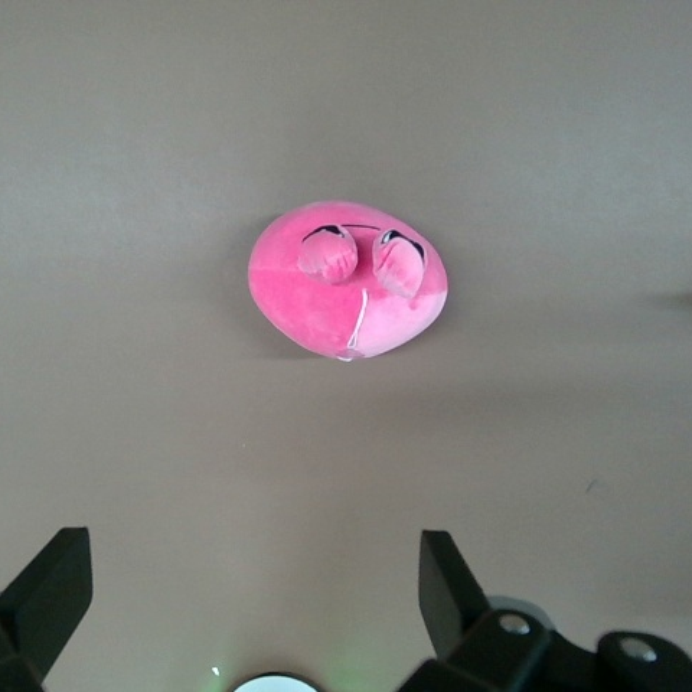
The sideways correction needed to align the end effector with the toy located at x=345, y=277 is two inches right.
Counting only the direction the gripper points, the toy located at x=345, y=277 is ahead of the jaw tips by twelve inches.
